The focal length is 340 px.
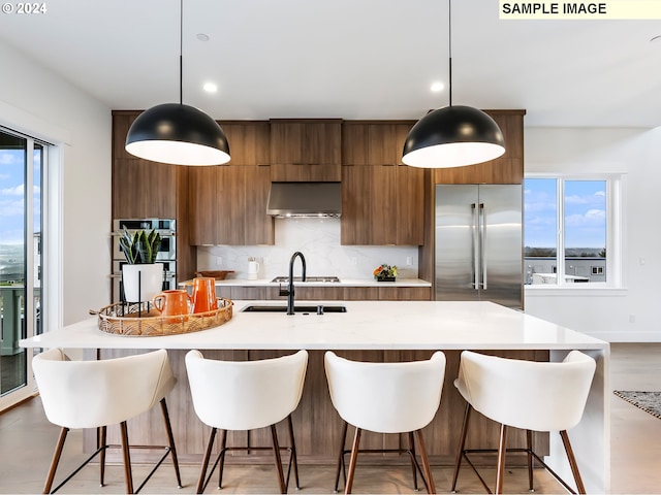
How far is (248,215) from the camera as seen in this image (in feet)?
13.3

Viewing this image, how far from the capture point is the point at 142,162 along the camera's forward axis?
12.5 ft

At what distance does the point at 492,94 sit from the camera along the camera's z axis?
3342mm

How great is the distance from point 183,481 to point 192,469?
91mm

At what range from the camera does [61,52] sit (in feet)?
8.72

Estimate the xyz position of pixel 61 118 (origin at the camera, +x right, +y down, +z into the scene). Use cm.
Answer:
(-243, -117, 310)

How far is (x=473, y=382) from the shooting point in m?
1.51

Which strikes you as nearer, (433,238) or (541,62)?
(541,62)

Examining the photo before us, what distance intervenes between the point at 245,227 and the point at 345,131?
64.2 inches

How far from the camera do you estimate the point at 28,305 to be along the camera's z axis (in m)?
2.90

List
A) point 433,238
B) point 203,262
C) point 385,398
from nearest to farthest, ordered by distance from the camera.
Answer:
point 385,398 < point 433,238 < point 203,262

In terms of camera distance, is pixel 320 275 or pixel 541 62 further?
pixel 320 275

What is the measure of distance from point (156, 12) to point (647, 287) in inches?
239

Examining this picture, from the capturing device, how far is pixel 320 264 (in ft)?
14.4

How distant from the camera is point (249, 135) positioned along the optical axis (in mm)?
4020

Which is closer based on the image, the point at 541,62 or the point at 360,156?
the point at 541,62

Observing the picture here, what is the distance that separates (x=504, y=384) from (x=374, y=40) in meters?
2.38

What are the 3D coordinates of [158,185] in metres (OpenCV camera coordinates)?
(-1.91, -0.69, 3.80)

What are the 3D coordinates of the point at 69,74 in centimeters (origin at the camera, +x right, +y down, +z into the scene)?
(-230, -152, 302)

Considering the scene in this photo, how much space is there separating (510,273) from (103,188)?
4452 mm

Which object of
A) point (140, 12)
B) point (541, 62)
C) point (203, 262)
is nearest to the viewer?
point (140, 12)

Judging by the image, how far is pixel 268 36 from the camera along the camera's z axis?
2.45 meters

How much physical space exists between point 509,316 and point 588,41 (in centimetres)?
212
